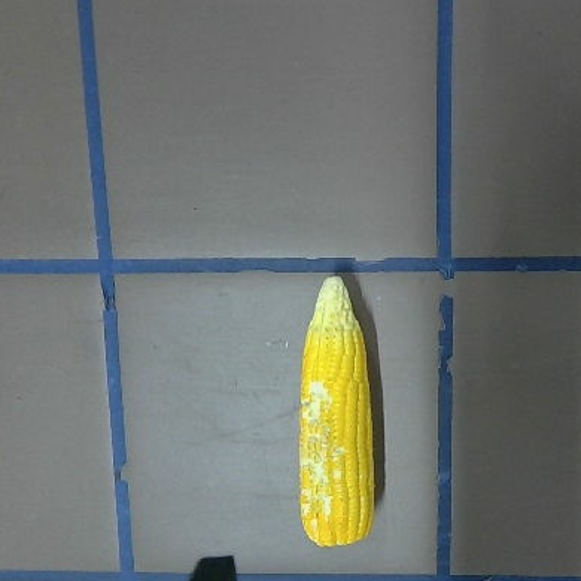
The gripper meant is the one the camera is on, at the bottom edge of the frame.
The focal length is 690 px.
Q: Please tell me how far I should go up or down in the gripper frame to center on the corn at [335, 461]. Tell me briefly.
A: Go 2.6 inches down.
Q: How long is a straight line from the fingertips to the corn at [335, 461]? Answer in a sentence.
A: Measured at the fingertips, my distance to the corn at [335, 461] is 11.8 inches.
